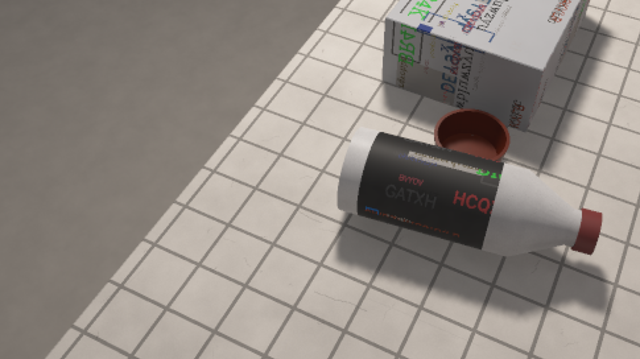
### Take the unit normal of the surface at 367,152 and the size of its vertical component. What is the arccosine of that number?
12°.

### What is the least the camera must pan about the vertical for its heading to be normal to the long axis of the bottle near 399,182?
21°.

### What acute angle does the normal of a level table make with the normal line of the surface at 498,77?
90°.

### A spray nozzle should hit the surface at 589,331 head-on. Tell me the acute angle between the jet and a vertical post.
0°.

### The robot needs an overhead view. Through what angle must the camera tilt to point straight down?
39°.

